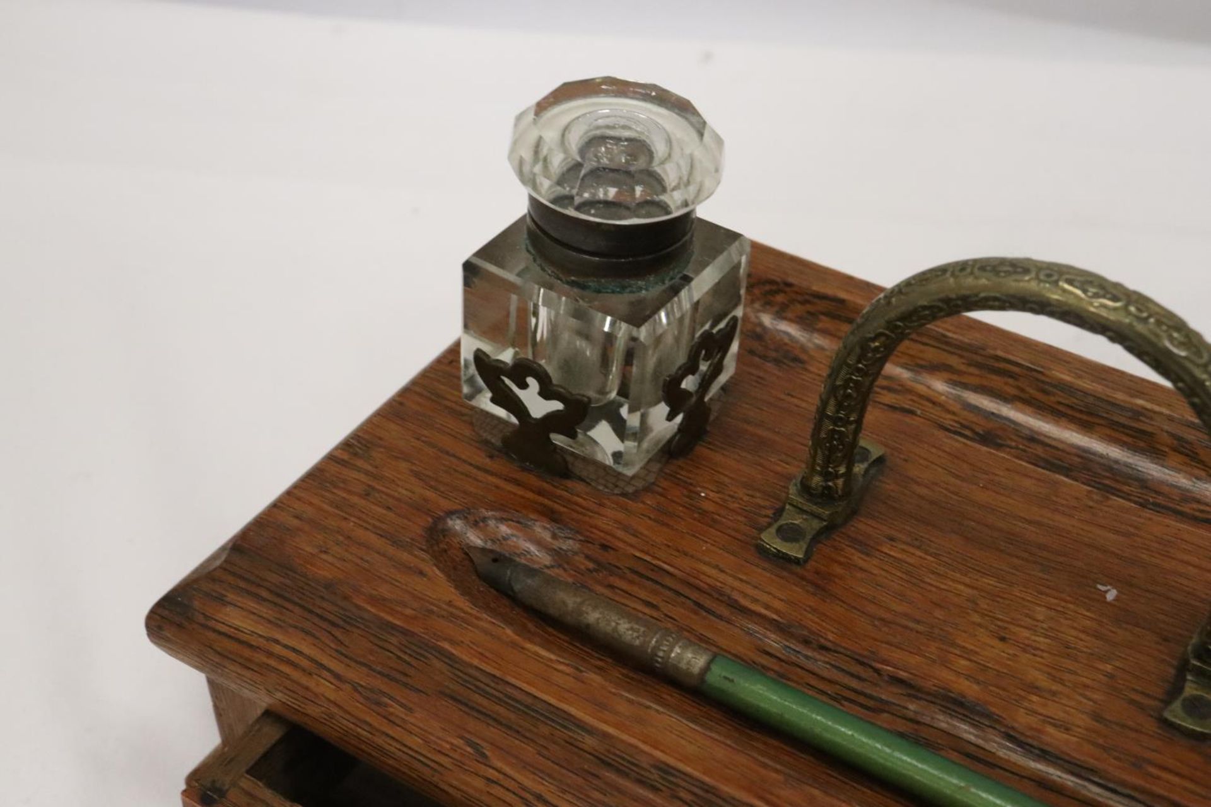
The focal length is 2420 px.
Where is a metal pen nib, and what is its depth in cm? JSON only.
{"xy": [595, 617], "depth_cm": 42.7}
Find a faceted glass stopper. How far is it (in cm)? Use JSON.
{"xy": [615, 151], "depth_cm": 44.3}
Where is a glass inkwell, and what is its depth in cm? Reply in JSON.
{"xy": [603, 288], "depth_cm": 43.9}
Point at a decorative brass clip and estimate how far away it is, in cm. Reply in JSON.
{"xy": [530, 425], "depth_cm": 45.4}
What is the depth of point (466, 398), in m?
0.467
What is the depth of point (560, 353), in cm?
45.1
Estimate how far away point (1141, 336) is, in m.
0.387
